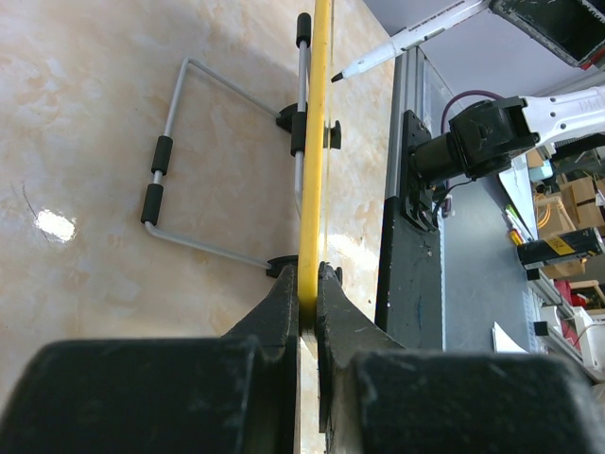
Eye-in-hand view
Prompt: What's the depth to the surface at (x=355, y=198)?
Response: About 42.3 cm from the camera.

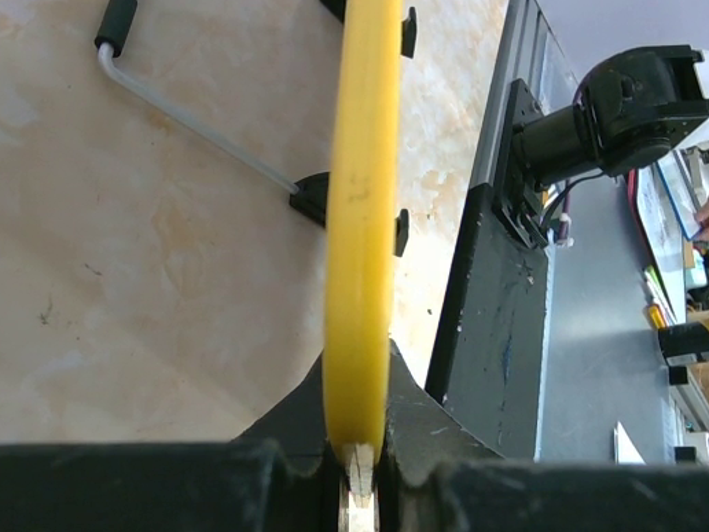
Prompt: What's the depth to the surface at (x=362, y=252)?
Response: About 6.2 cm from the camera.

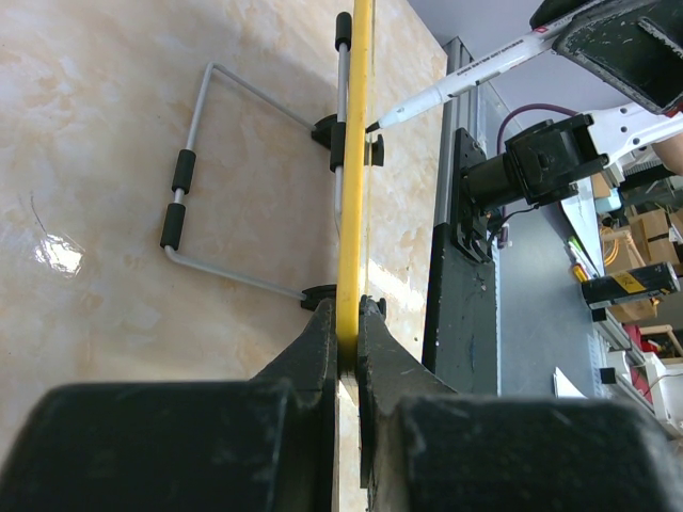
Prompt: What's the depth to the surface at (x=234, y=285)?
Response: About 26.4 cm from the camera.

